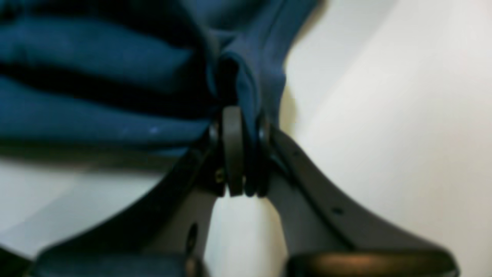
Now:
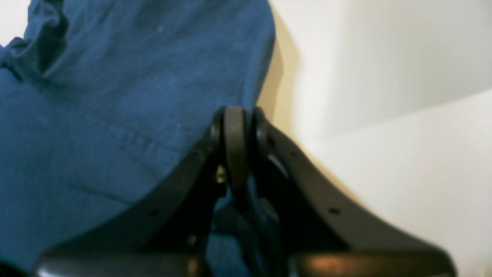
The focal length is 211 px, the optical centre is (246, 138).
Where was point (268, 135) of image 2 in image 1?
on the gripper
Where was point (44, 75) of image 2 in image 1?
out of view
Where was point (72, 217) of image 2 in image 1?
out of view
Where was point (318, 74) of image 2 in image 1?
out of view
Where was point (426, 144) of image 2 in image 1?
out of view
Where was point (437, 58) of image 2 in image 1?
out of view
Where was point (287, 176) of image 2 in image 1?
on the gripper
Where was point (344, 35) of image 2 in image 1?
out of view
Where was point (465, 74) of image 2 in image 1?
out of view
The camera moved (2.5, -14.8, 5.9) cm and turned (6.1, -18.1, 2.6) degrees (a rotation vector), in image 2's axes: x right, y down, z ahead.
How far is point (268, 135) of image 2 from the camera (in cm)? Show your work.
In image 1: it moves with the camera, so can't triangulate
Depth ≈ 9.4 cm
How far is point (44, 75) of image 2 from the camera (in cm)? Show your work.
In image 1: out of view, so can't triangulate
Depth ≈ 13.5 cm
